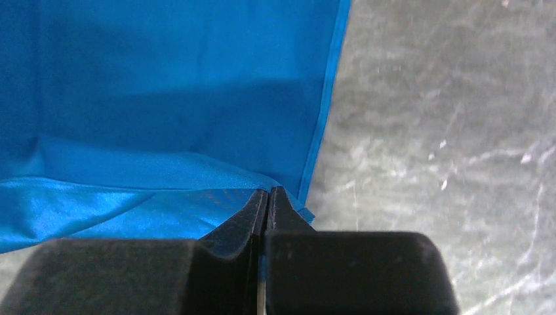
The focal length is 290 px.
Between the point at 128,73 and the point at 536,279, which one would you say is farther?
the point at 536,279

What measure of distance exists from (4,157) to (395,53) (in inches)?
13.88

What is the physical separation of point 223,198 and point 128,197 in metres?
0.089

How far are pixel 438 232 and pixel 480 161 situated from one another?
0.077 metres

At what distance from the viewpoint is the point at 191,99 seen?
244 millimetres

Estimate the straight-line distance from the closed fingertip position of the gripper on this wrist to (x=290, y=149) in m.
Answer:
0.105

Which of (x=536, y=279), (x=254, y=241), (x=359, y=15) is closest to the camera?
(x=254, y=241)

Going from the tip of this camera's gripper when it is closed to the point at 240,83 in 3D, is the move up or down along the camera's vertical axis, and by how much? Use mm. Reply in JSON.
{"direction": "up", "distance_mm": 79}

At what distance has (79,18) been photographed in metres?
0.228

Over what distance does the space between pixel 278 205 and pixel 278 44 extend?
0.524ft

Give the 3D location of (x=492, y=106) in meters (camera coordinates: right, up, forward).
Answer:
(0.179, 0.042, 0.242)

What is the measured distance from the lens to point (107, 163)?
10.27 inches

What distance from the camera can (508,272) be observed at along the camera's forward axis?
0.285m

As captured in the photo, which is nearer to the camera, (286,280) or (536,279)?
(286,280)

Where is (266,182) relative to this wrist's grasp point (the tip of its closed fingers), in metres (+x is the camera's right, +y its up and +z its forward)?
(-0.009, -0.004, 0.102)

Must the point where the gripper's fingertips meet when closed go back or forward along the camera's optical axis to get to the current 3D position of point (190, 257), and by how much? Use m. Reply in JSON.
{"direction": "back", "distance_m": 0.116}

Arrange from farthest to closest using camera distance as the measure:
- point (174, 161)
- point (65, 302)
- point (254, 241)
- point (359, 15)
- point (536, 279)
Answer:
1. point (536, 279)
2. point (174, 161)
3. point (359, 15)
4. point (254, 241)
5. point (65, 302)

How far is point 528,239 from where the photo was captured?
0.275 m

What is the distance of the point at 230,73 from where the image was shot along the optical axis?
0.768 feet

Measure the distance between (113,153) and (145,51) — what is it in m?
0.098

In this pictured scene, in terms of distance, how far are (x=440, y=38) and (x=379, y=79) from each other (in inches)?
2.25

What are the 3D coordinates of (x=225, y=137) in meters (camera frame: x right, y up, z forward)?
(-0.051, 0.016, 0.251)

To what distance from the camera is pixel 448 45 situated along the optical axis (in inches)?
9.01

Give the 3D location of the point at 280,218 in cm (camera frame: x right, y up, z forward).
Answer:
(-0.1, -2.1, 9.6)

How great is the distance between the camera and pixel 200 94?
9.50 inches

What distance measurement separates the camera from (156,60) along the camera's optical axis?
0.235m

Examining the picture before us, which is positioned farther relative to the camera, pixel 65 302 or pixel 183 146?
pixel 183 146
